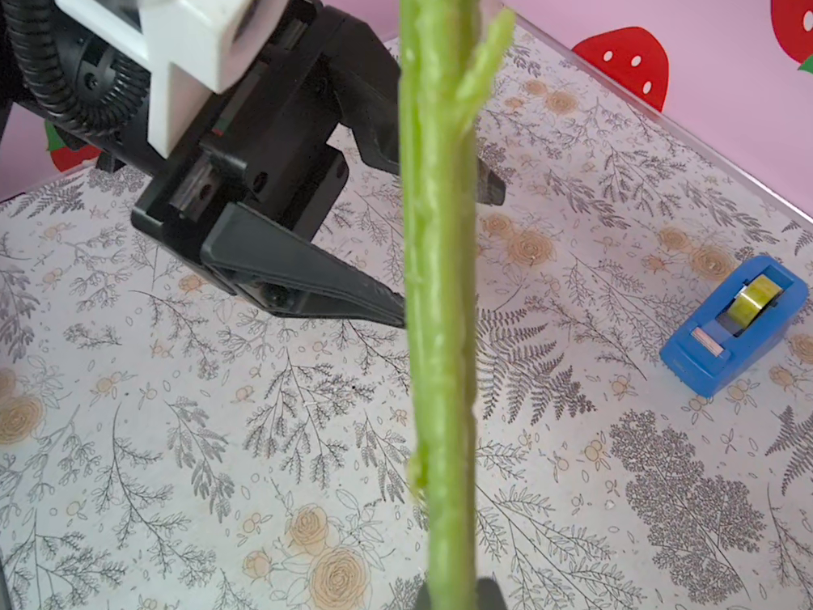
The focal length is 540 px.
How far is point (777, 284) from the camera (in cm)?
45.3
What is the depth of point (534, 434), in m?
0.428
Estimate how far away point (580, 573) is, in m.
0.372
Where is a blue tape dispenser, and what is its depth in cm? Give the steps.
Location: (740, 321)
Endpoints: (682, 379), (790, 272)
Apparent span = sqrt((790 - 682)^2 + (379 - 272)^2) = 152 px
Real span ≈ 12.4 cm
Depth = focal length * real span / apparent span = 540 * 12.4 / 152 = 44.1 cm
